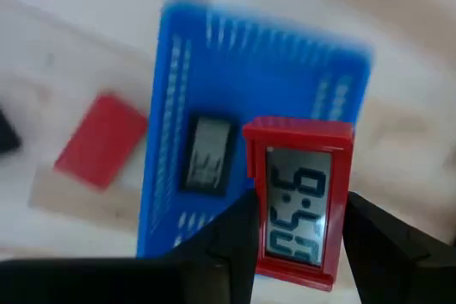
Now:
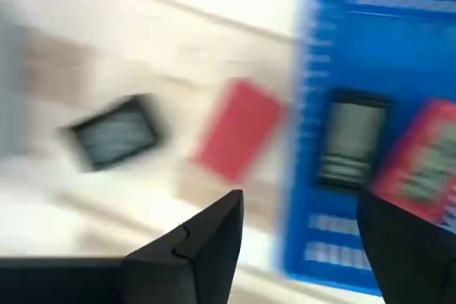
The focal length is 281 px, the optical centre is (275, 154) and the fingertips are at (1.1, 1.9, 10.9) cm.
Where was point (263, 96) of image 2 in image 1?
[128, 109]
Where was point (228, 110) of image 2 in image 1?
[93, 120]
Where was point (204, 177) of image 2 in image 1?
[67, 185]
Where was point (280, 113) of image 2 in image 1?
[145, 124]
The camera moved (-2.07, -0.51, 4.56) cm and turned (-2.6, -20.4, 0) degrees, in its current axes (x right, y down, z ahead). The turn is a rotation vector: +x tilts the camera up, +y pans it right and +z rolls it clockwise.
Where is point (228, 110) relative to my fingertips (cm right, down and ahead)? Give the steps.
Same point in image 1: (93, 120)
Lens distortion: small, but there's too little parallax to triangulate reliably
Estimated depth ≈ 16.7 cm
Right of the camera = (x − centre x) × depth / focal length = (228 − 275) × 16.7 / 281 = -2.8 cm
Down from the camera = (y − centre y) × depth / focal length = (110 − 154) × 16.7 / 281 = -2.6 cm
From the fingertips = (right, down, depth) − fingertips = (-2.8, -2.6, 16.7) − (1.1, 1.9, 10.9) = (-3.9, -4.5, 5.8) cm
Is that point where the fingertips would close? no
